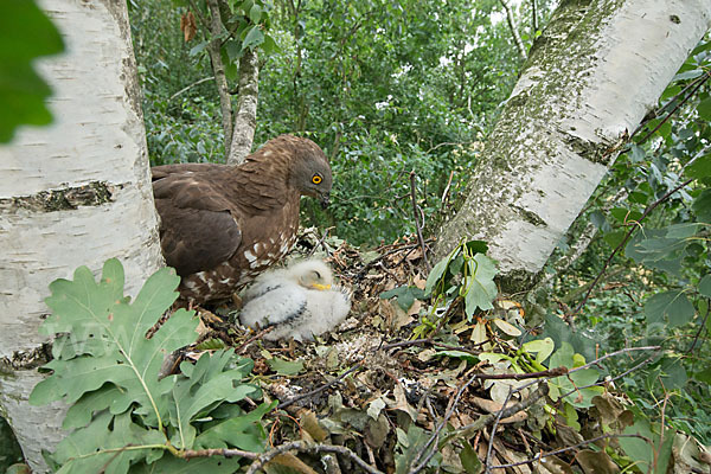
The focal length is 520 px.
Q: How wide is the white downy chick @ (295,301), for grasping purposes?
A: 10.7 centimeters.
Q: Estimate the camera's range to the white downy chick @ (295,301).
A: 73.0 centimeters.
